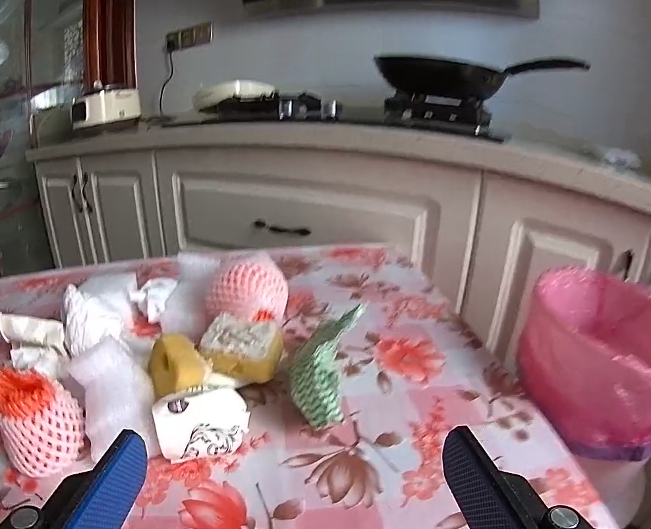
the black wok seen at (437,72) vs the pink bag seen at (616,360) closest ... the pink bag
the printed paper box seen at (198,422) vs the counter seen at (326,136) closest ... the printed paper box
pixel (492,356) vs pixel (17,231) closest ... pixel (492,356)
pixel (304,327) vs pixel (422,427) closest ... pixel (422,427)
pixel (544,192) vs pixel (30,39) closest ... pixel (544,192)
